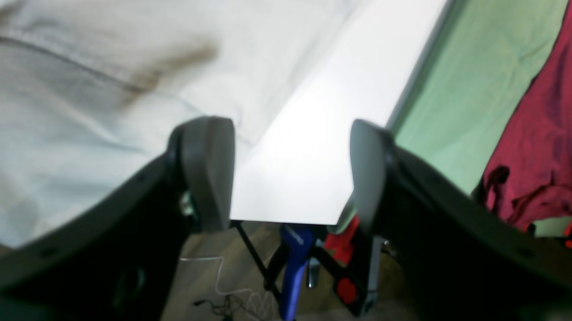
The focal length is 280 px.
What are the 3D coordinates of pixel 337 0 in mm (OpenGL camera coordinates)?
(32, 99, -169)

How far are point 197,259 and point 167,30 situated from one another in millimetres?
1173

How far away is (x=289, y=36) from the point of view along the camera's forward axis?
0.167 metres

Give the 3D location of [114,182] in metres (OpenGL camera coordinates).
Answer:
(-0.100, -0.013, -0.163)

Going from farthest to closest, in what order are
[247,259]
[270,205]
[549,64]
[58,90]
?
[247,259] → [549,64] → [270,205] → [58,90]

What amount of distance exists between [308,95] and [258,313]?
61.36 inches

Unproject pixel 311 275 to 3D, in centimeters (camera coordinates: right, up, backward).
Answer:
(2.9, -13.2, -31.8)

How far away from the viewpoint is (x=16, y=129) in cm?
13.7

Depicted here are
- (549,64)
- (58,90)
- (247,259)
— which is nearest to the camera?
(58,90)

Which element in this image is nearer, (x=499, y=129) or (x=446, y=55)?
(x=446, y=55)

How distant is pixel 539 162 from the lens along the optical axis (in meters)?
0.401

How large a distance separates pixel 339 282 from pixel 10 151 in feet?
0.852

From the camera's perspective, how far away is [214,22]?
0.488 feet

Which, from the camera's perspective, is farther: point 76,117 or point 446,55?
point 446,55

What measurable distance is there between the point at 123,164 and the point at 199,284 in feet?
4.047

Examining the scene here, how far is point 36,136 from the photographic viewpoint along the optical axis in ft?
0.463

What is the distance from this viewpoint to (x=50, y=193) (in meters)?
0.152

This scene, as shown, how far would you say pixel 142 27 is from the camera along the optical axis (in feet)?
0.456

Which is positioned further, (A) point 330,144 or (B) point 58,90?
(A) point 330,144

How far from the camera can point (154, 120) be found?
0.160m

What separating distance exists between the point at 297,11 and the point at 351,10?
4.0 cm

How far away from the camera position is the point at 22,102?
133 mm

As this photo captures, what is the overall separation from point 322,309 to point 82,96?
194.1 cm
